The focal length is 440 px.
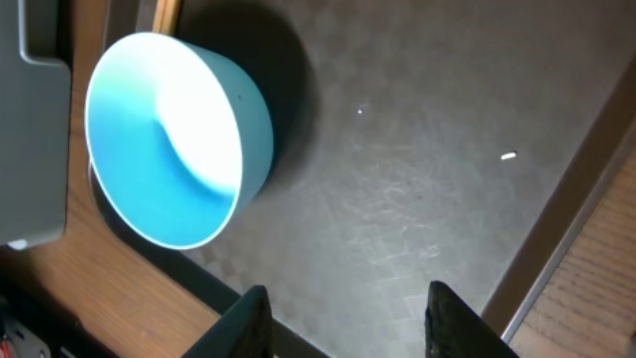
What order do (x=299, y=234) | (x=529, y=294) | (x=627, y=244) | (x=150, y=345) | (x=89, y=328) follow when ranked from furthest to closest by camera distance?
(x=89, y=328) > (x=150, y=345) > (x=299, y=234) > (x=529, y=294) > (x=627, y=244)

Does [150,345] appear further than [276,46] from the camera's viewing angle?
Yes

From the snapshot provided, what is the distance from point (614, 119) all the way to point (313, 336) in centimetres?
21.0

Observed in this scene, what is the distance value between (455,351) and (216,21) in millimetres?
243

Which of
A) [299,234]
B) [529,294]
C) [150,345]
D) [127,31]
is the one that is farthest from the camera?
[150,345]

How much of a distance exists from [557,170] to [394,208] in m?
0.082

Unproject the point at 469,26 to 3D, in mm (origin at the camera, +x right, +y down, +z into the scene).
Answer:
(69, -69, 194)

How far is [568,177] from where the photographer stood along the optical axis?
7.46 inches

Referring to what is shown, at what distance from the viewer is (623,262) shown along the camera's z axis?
188mm

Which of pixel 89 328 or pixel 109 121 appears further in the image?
pixel 89 328

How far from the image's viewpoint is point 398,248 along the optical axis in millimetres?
240

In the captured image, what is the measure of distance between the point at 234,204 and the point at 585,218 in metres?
0.165

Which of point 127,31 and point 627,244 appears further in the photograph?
point 127,31

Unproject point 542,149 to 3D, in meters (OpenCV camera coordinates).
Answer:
(0.101, -0.013, 0.192)

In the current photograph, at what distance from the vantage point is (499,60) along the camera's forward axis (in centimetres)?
19.2

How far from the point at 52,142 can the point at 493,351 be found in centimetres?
37.6

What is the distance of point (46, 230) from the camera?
38.5 cm

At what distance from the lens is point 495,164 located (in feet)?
0.669

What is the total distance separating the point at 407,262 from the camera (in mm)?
240

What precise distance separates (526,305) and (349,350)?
112mm

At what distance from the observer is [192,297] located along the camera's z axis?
0.321 metres

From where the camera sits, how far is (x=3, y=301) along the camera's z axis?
44.3 cm

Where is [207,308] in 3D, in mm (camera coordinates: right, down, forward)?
(-77, 91, 319)
